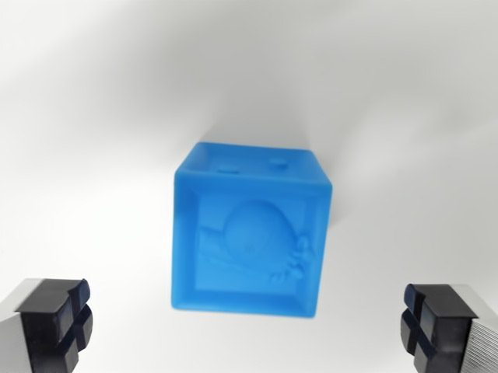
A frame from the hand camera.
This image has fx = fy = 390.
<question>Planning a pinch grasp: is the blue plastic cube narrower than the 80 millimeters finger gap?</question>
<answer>Yes</answer>
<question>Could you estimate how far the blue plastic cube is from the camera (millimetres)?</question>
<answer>138 millimeters</answer>
